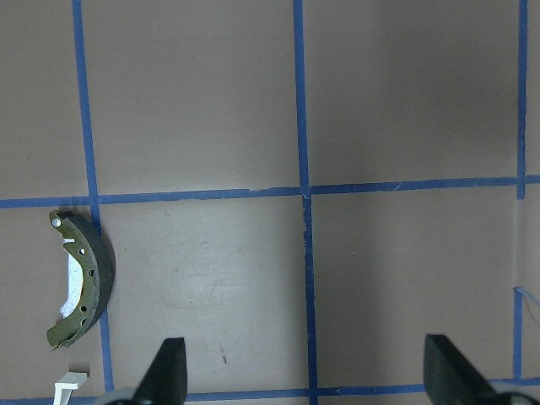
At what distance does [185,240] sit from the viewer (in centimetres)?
44.7

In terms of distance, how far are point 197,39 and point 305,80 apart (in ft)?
0.416

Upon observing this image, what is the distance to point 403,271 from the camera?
44.9 centimetres

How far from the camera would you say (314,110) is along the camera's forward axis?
1.420 ft

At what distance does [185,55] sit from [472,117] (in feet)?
1.060

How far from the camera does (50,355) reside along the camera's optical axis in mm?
461

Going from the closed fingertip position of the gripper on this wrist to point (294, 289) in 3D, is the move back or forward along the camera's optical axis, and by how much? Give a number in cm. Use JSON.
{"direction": "forward", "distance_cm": 29.2}

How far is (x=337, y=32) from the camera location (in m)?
0.425

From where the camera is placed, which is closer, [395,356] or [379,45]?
[379,45]

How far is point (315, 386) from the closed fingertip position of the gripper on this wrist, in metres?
0.343

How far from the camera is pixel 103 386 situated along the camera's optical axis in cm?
46.4

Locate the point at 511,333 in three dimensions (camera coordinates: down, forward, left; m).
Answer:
(0.151, 0.455, -0.279)

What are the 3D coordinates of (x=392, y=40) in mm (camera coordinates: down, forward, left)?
(-178, 425, -131)

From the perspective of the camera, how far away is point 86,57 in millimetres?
429

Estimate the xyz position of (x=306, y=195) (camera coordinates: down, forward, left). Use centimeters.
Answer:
(-1.0, 44.1, -3.9)

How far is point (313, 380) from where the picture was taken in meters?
0.462

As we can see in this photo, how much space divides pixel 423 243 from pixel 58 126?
0.432 meters

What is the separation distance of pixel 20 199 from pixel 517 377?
0.613m

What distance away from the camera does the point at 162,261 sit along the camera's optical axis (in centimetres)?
45.0

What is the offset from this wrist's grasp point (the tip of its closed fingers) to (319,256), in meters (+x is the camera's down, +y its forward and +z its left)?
(0.002, 0.288, -0.041)

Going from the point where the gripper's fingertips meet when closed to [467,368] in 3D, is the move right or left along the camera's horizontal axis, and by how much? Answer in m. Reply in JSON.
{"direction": "right", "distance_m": 0.047}

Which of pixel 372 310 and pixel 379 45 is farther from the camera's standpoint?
pixel 372 310

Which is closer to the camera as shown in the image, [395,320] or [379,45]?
[379,45]

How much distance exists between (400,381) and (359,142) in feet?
0.936

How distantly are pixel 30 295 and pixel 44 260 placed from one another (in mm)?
46
